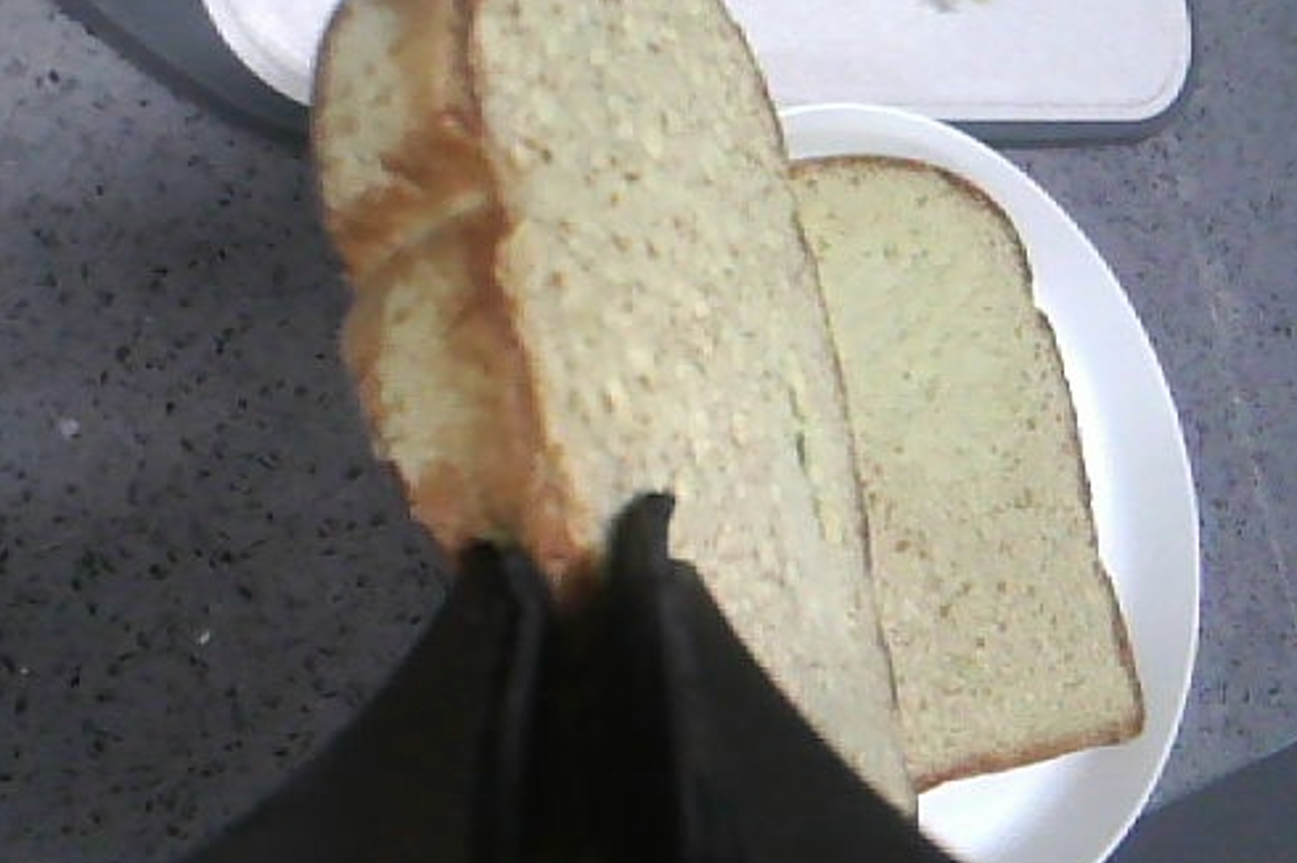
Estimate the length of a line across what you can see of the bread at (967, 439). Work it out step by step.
Actual size ≈ 14.0 cm
Endpoints: (914, 165), (1030, 760)
Apparent size = √((1030 − 914)² + (760 − 165)²) = 606 px
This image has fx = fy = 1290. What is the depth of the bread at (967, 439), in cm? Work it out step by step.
Distance from the camera = focal length × actual size / apparent size = 1290 × 14.0 / 606 = 29.8 cm
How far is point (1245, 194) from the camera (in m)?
0.414
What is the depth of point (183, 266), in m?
0.242
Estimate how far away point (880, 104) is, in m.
0.335
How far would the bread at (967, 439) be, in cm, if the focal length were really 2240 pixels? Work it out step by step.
Distance from the camera = focal length × actual size / apparent size = 2240 × 14.0 / 606 = 51.7 cm
